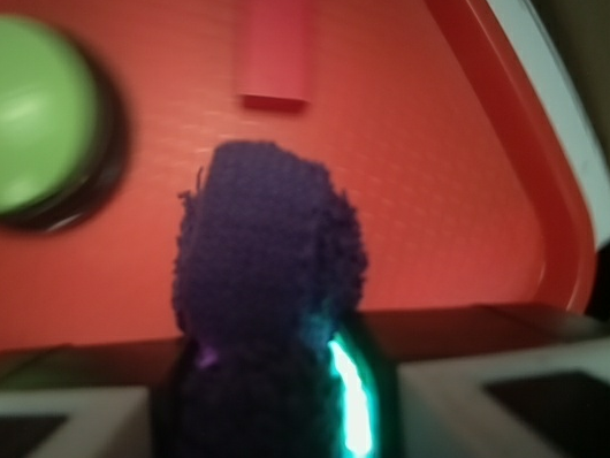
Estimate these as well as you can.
(1) Given the spot at pixel (199,109) and the spot at pixel (557,63), return the one closer to the camera.
A: the spot at pixel (557,63)
B: the spot at pixel (199,109)
Solution: B
(2) Given the spot at pixel (251,104) and the spot at pixel (466,101), return the one closer to the camera.
A: the spot at pixel (466,101)
B: the spot at pixel (251,104)
Solution: B
(3) Given the spot at pixel (414,285) and the spot at pixel (298,91), return the one closer to the camera.
A: the spot at pixel (414,285)
B: the spot at pixel (298,91)
Solution: B
(4) Depth to the red block at (276,37), please.
A: 7 cm
B: 16 cm
Solution: B
